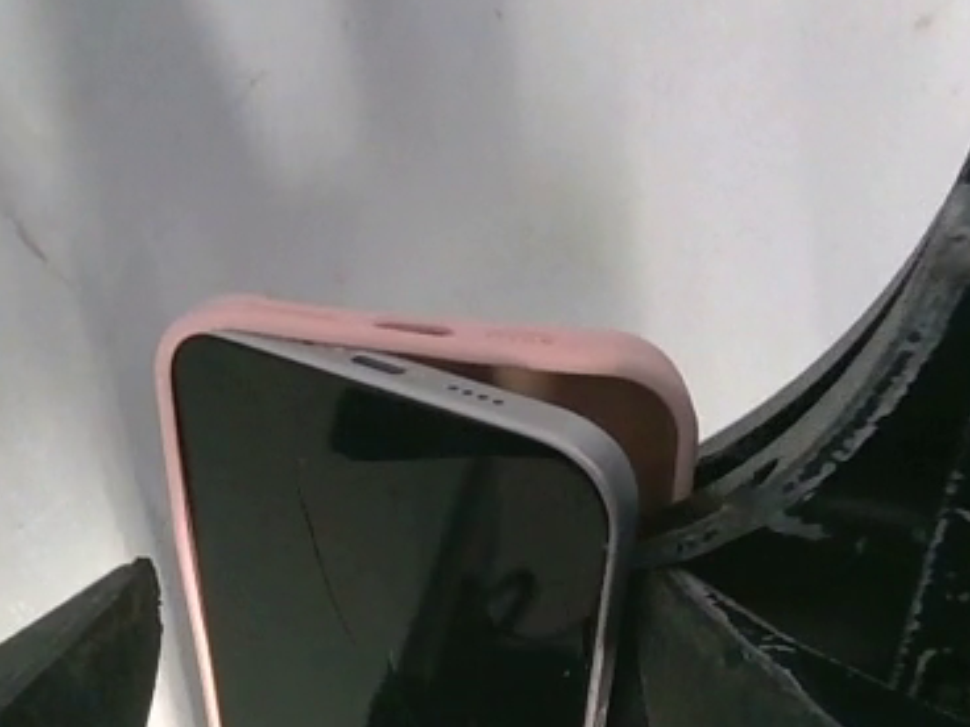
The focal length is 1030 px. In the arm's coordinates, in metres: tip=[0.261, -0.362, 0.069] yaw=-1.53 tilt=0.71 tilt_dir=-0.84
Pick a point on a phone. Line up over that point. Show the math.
Phone: at (407, 536)
Where the gripper would land: (359, 560)
Error right in the image ~ 0.003 m
Error up in the image ~ 0.007 m
Image right, in the arm's axes = (cos(yaw), sin(yaw)) = (cos(-1.53), sin(-1.53)) = (0.041, -0.999)
Image up, in the arm's axes = (-sin(yaw), cos(yaw)) = (0.999, 0.041)
Move = error right * image right + error up * image up = 0.003 * (0.041, -0.999) + 0.007 * (0.999, 0.041) = (0.007, -0.003) m
New position = tip + move = (0.261, -0.362) + (0.007, -0.003) = (0.268, -0.365) m
Distance to move = sqrt(0.007**2 + (-0.003)**2) = 0.008 m
Lined up before the move (within 0.02 m)? 0.008 < 0.02, so yes
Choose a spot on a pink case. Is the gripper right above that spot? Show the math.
Pink case: at (523, 359)
Where the gripper would land: (359, 560)
Error right in the image ~ 0.018 m
Error up in the image ~ 0.032 m
Image right, in the arm's axes = (cos(yaw), sin(yaw)) = (cos(-1.53), sin(-1.53)) = (0.041, -0.999)
Image up, in the arm's axes = (-sin(yaw), cos(yaw)) = (0.999, 0.041)
Move = error right * image right + error up * image up = 0.018 * (0.041, -0.999) + 0.032 * (0.999, 0.041) = (0.033, -0.017) m
New position = tip + move = (0.261, -0.362) + (0.033, -0.017) = (0.294, -0.379) m
Distance to move = sqrt(0.033**2 + (-0.017)**2) = 0.037 m
Lined up (within 0.02 m)? 0.037 >= 0.02, so no
